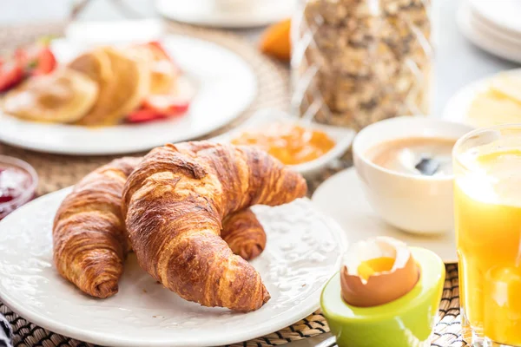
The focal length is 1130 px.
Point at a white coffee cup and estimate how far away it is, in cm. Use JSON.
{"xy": [406, 187], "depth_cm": 76.6}
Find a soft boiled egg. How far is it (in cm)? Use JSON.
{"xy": [378, 271], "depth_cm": 63.8}
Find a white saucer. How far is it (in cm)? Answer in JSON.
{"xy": [366, 219], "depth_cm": 81.3}
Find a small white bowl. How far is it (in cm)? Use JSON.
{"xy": [280, 116], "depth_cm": 95.8}
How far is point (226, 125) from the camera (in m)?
0.992
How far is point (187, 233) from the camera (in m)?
0.667
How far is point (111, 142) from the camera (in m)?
0.930
